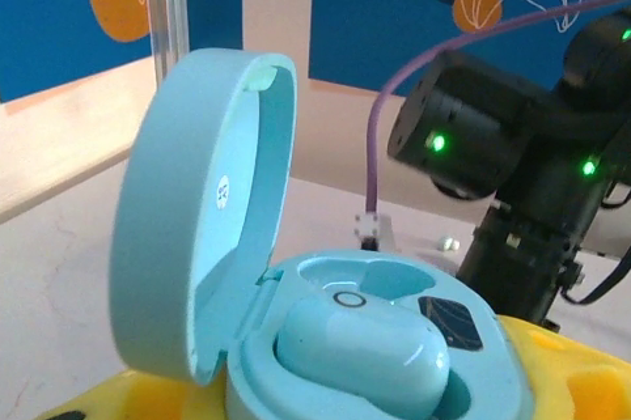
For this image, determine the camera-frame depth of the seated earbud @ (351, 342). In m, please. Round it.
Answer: 0.06 m
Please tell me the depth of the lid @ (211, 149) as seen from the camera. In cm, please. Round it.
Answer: 5 cm
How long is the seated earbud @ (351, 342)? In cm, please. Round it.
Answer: 2 cm
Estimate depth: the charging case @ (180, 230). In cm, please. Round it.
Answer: 5 cm
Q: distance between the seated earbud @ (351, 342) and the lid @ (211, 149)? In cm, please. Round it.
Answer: 3 cm
